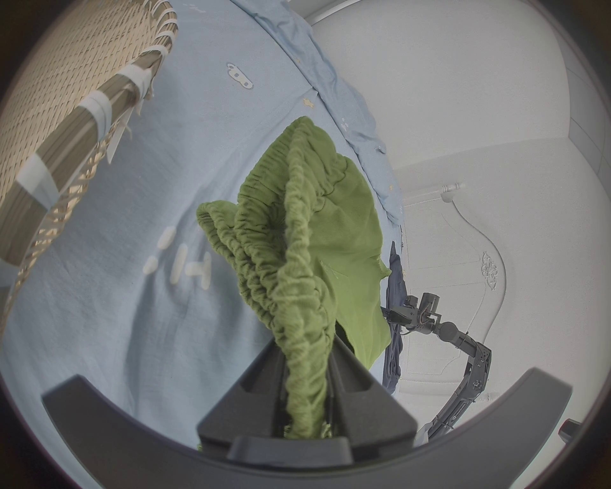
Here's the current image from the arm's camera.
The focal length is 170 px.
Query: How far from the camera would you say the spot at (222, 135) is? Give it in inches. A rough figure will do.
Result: 5 in.
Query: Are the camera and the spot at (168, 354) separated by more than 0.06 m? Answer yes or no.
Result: Yes.
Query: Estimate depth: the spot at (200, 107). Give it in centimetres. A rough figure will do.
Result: 11 cm.
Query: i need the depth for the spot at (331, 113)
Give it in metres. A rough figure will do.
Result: 0.40 m.
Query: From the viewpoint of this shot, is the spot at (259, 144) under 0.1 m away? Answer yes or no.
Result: No.
